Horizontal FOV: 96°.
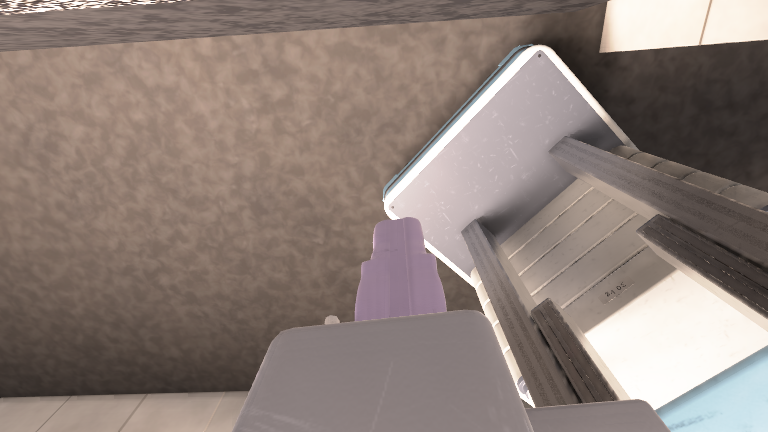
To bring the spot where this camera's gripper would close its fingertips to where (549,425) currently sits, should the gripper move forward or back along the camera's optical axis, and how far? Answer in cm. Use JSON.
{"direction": "back", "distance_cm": 11.4}

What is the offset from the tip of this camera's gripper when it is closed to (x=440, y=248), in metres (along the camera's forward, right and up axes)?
(0.819, 0.152, -0.083)

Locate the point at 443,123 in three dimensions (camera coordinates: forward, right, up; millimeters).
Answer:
(1069, 182, 283)

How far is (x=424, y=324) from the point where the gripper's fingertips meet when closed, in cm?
12.1

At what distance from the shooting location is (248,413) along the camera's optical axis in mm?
38

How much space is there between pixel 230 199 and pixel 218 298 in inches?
16.52

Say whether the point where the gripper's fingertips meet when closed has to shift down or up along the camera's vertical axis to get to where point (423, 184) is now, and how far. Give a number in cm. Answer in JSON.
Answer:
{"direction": "up", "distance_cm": 9.1}

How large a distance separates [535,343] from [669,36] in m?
0.71

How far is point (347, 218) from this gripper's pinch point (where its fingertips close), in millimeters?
1038

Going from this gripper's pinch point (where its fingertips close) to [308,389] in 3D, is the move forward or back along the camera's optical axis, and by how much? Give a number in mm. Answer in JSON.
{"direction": "back", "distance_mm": 128}

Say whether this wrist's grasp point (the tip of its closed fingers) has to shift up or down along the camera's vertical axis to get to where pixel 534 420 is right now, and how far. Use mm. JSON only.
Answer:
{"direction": "down", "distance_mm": 23}

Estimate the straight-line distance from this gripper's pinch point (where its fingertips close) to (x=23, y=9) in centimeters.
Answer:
34.2

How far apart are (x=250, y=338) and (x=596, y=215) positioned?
1292 millimetres

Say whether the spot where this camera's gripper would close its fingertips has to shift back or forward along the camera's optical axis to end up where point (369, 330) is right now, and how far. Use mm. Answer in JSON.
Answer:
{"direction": "back", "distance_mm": 121}

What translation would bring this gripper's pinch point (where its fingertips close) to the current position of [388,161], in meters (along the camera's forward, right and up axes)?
(0.950, 0.007, 0.183)

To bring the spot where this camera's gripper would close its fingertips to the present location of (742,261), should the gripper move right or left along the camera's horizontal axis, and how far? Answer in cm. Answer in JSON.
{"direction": "right", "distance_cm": 39.0}

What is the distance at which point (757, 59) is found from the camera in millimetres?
985

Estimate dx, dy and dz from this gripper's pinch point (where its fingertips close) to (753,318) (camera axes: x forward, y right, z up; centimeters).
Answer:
(21.3, 39.6, -10.3)

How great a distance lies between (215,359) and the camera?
145.7 cm

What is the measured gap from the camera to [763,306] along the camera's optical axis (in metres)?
0.34
